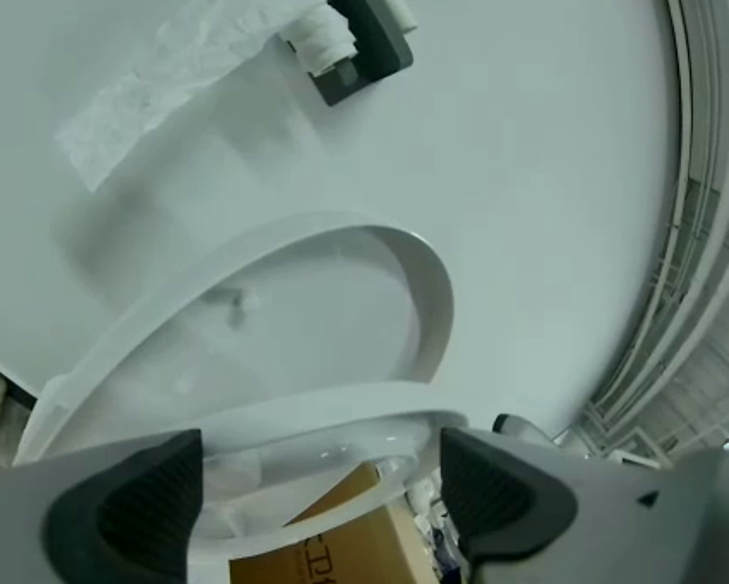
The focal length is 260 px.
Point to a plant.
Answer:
This photo doesn't show any plant.
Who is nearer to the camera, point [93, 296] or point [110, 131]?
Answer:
Point [110, 131]
